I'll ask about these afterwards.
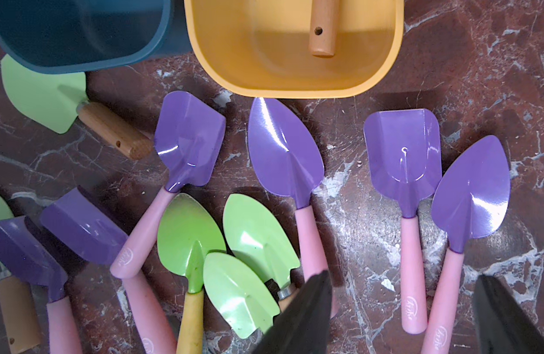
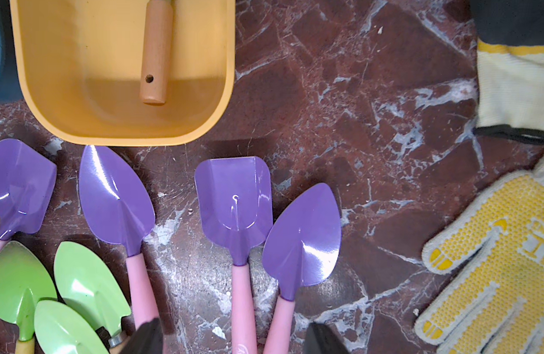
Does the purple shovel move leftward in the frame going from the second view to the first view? no
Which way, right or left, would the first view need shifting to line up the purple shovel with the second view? left
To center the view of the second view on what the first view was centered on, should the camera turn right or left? left
